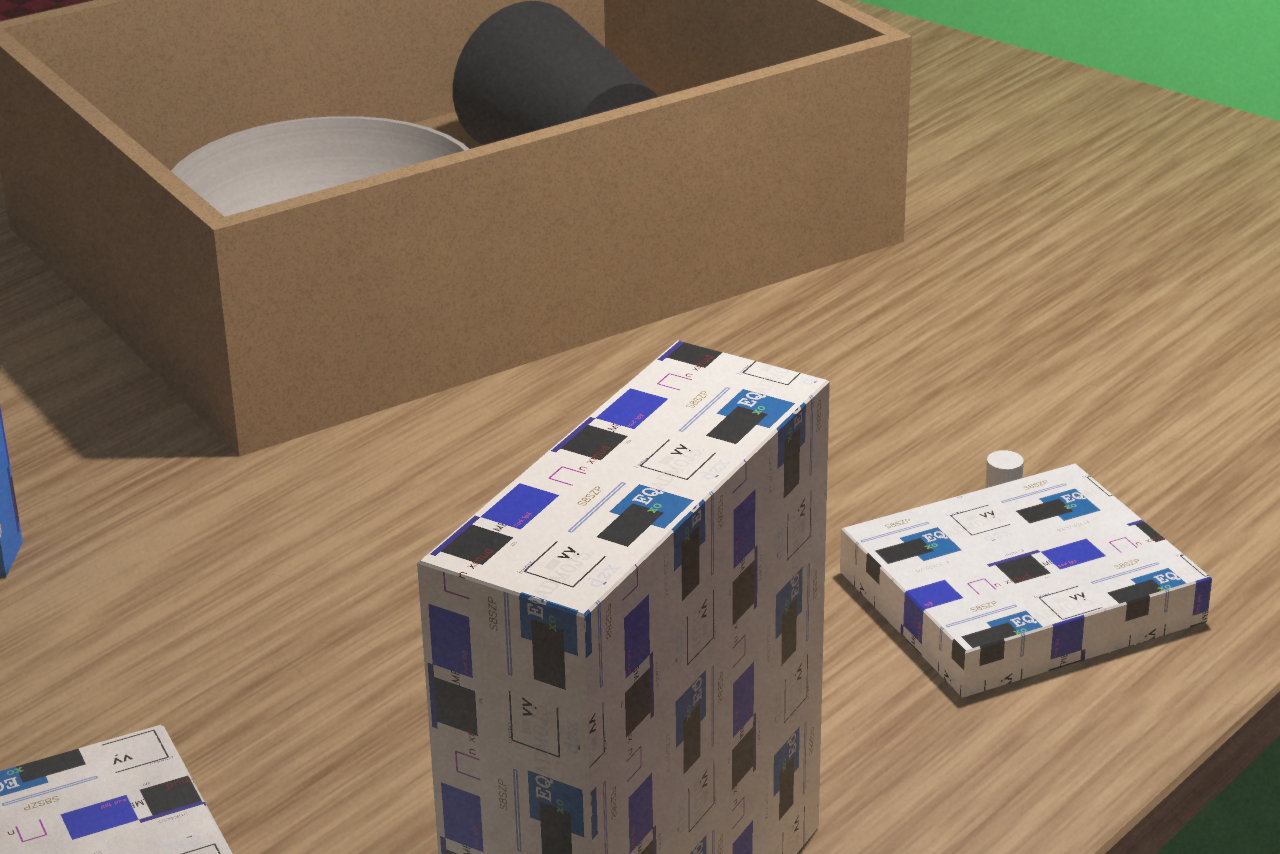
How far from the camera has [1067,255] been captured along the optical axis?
1.385 metres

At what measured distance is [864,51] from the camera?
4.356ft

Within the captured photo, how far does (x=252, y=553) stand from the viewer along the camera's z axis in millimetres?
1146

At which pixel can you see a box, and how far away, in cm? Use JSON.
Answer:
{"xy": [1023, 578], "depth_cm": 107.7}

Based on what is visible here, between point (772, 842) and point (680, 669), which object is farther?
point (772, 842)

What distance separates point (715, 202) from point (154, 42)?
343 mm

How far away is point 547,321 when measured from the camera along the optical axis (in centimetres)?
128.7

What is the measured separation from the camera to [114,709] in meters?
1.048

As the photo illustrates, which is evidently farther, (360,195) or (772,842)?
(360,195)

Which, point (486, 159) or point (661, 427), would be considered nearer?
point (661, 427)

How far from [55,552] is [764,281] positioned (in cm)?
41.2

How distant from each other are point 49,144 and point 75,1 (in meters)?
2.537

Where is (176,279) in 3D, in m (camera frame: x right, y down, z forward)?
(-0.221, -0.070, 1.220)

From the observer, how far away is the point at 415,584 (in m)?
1.123

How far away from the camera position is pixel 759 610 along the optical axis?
34.33 inches

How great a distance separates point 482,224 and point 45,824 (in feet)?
1.323

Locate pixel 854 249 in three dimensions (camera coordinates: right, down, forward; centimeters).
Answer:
(11.6, -9.6, 138.5)

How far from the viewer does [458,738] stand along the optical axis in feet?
2.660
